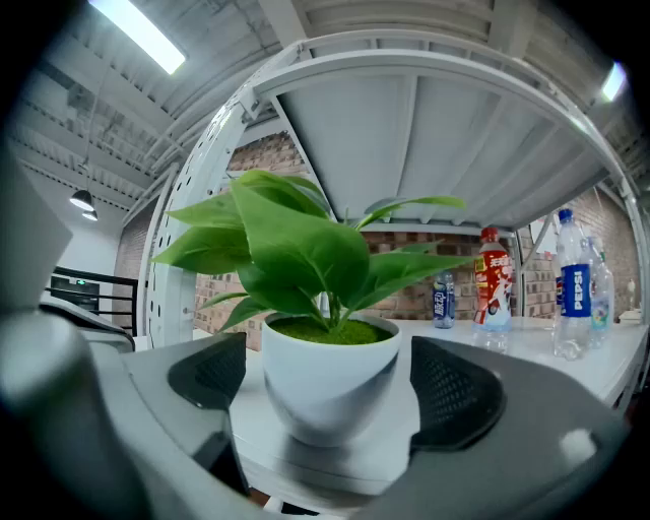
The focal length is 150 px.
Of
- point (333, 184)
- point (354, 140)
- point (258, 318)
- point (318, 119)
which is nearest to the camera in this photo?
point (318, 119)

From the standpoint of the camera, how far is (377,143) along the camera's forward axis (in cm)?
25.3

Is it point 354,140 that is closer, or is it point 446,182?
point 354,140

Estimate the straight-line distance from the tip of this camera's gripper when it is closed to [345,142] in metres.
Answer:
0.330

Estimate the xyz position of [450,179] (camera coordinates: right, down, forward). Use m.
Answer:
(0.318, -0.207, 0.302)

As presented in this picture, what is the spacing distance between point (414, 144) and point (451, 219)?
17.26 inches

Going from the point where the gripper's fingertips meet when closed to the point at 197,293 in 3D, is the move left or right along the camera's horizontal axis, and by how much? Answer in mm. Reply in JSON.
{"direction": "left", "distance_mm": 911}

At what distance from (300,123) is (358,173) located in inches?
7.16

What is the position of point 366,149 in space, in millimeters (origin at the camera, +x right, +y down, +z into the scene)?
(83, -229, 273)

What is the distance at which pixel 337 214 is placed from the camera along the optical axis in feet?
1.941

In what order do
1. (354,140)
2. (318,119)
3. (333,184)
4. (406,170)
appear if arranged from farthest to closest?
(333,184) > (406,170) > (354,140) > (318,119)

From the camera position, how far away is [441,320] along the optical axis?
373 mm

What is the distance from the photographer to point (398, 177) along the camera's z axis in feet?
1.094

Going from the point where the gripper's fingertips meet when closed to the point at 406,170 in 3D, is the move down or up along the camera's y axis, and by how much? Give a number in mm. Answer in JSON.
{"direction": "up", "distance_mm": 268}

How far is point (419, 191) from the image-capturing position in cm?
38.1

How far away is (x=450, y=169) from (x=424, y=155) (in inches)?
3.33

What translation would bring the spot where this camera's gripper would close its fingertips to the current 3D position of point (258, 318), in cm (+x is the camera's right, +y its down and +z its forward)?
(-34.4, 25.0, 62.1)

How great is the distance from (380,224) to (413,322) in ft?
1.348

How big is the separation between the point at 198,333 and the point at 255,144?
1.485 m

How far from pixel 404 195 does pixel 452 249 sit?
383 mm

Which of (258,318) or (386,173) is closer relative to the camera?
(386,173)

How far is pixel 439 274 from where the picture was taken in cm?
40.2

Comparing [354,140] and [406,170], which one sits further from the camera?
[406,170]

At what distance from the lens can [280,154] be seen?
0.924 meters

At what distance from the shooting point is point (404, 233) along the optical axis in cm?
63.0

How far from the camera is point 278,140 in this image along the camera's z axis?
0.971 m

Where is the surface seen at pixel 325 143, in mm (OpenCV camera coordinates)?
(-2, -238, 269)
